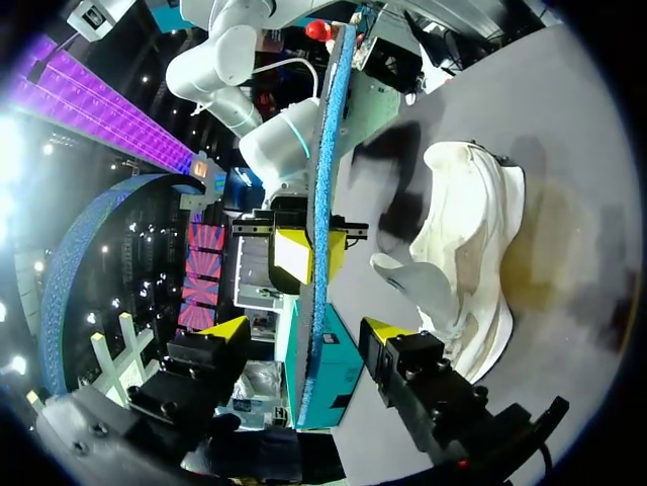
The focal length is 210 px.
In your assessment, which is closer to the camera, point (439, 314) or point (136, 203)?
point (439, 314)

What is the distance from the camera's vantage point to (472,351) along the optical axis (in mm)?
145

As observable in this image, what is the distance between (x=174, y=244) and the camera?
5704 millimetres

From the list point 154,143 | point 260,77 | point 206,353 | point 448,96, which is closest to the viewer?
point 206,353

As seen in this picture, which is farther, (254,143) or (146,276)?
(146,276)

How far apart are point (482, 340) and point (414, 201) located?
0.949 ft

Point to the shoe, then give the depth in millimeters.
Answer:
[465, 244], 136 millimeters

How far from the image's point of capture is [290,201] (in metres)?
0.219

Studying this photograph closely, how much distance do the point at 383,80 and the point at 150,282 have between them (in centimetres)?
670.6

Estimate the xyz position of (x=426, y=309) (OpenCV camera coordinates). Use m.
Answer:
(0.091, 0.054, 0.152)

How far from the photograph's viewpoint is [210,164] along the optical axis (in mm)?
5742

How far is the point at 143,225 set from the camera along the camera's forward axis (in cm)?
421.8

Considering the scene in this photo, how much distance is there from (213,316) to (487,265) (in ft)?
23.569

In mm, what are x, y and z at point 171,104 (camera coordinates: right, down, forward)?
(-3798, -3633, 3806)

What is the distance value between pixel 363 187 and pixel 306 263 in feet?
1.875

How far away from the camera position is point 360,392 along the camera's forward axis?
1.432ft

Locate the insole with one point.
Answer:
[322, 201]

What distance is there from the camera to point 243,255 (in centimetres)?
632.3

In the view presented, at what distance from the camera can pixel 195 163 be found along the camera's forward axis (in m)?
5.606
